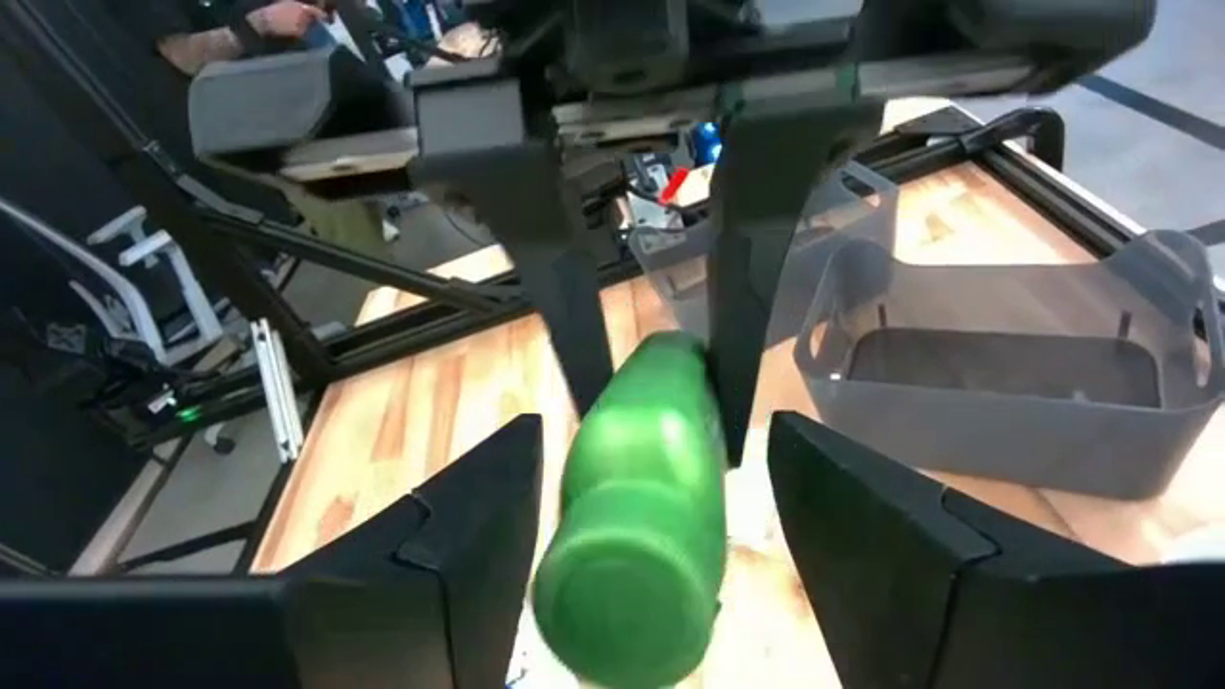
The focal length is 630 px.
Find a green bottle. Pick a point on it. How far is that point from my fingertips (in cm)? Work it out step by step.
Where the fingertips would meet: at (669, 448), depth ~ 10.9 cm
Green bottle: at (636, 557), depth ~ 7.1 cm
Forward = object depth - fingertip depth = 7.1 - 10.9 = -3.8 cm
Right of the fingertips ~ -0.7 cm
Down from the fingertips ~ 0.6 cm
Straight-line distance = sqrt(forward**2 + right**2 + down**2) = sqrt((-3.8)**2 + (-0.7)**2 + 0.6**2) = 3.9 cm
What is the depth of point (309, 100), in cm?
12.0
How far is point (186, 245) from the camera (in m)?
0.602
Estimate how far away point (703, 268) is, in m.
0.608
